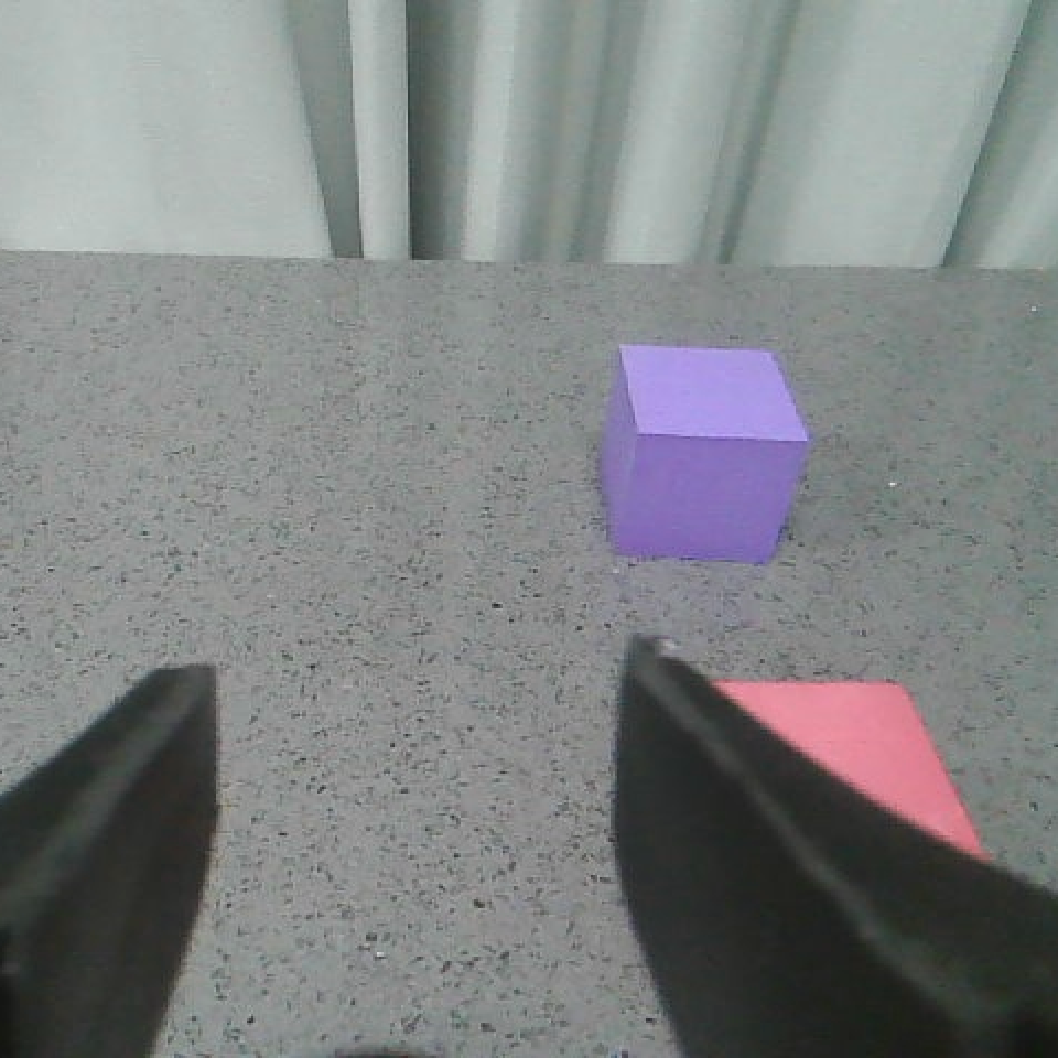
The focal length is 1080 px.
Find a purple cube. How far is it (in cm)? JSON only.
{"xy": [704, 430], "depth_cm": 38.8}
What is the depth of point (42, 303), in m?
0.561
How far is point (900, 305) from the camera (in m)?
0.586
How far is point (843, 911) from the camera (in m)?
0.073
